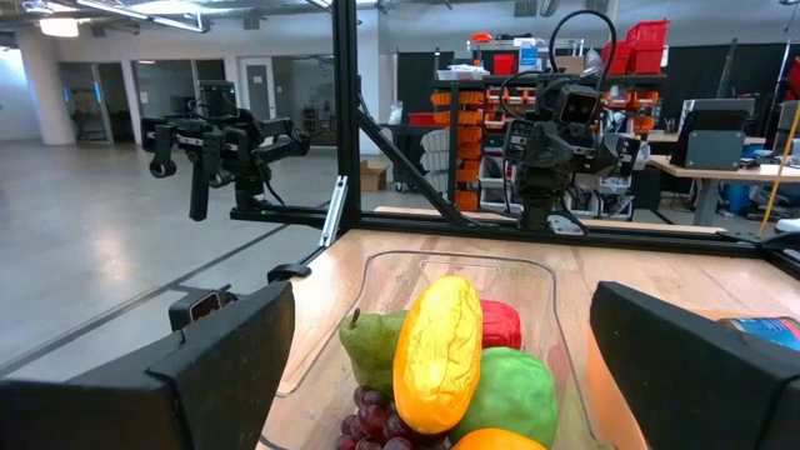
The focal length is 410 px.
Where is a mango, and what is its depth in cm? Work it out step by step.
Position in the image: (436, 350)
Opposite edges: (395, 353), (482, 356)
Span in pixels = sqrt((482 - 395)^2 + (356 - 353)^2) = 87 px
Real span ≈ 5.1 cm
Depth = focal length * real span / span in pixels = 410 * 5.1 / 87 = 24.0 cm
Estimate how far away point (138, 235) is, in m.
3.35
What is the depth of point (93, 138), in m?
5.49
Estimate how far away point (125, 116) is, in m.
5.46
